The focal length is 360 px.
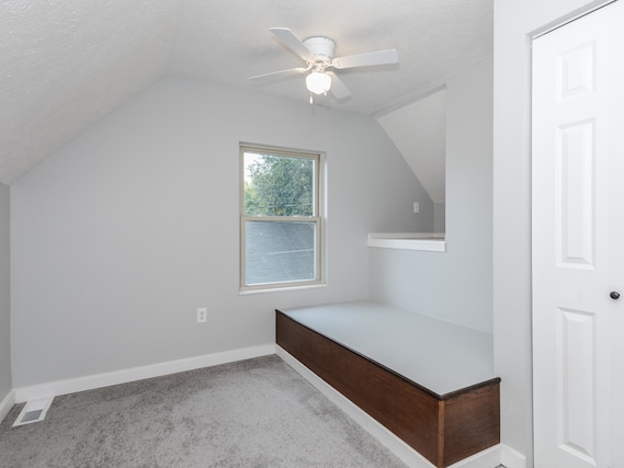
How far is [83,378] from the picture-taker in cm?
257

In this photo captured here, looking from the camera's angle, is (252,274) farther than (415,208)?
No

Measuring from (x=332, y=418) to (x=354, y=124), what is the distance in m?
2.65

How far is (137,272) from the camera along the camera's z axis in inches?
108

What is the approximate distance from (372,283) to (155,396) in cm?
214

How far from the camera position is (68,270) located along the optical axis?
2.54 meters

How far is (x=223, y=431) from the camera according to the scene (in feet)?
6.69

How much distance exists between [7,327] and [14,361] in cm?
24

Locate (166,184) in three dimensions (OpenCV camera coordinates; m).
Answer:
(-1.12, -0.38, 2.83)

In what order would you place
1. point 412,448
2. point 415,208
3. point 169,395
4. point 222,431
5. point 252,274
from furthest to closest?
point 415,208 → point 252,274 → point 169,395 → point 222,431 → point 412,448

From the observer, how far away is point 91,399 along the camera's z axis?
95.7 inches

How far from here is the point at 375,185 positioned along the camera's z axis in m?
3.70

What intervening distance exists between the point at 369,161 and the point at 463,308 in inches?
67.5

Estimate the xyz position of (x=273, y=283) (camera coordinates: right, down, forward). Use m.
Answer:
(-0.35, 0.46, 3.36)

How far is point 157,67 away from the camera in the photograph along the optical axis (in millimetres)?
2538

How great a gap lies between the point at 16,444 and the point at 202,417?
0.92m

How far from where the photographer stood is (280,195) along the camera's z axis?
3392mm

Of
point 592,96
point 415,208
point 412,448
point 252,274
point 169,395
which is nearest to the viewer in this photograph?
point 592,96

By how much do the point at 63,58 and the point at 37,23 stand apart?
34cm

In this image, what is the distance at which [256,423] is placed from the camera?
2109 millimetres

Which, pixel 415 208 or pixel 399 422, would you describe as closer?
pixel 399 422

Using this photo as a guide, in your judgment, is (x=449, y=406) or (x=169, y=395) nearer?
(x=449, y=406)

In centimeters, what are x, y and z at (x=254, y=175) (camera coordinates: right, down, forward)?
(-51, -52, 327)
